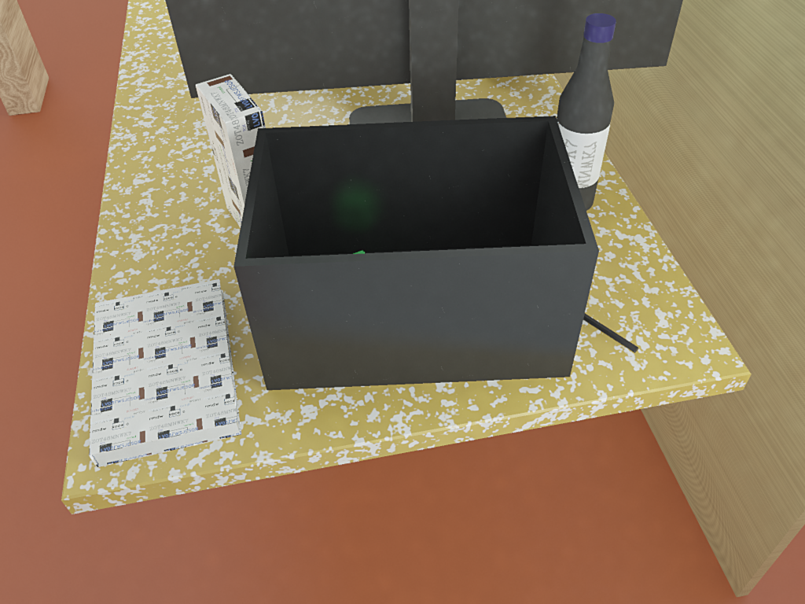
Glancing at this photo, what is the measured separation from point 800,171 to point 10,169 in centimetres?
198.8

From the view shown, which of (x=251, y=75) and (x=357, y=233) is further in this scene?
(x=251, y=75)

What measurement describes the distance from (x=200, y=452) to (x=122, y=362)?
0.13m

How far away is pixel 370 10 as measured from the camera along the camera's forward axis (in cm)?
86.3

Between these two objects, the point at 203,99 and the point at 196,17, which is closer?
the point at 203,99

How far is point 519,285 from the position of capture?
0.63 m

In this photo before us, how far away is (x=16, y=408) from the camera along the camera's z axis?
150.2cm

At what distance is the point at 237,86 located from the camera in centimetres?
78.8

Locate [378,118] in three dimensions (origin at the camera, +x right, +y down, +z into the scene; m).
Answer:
(-0.034, -0.258, 1.032)

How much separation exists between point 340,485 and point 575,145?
807 millimetres

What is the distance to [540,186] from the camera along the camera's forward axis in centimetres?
78.7

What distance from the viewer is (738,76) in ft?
3.21

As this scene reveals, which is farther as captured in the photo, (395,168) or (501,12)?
(501,12)

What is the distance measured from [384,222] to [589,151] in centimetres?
24.5

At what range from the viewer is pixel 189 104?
3.571 feet

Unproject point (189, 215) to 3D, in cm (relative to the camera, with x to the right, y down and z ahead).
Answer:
(-26.4, -10.8, 91.3)

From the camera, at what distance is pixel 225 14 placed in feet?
2.79
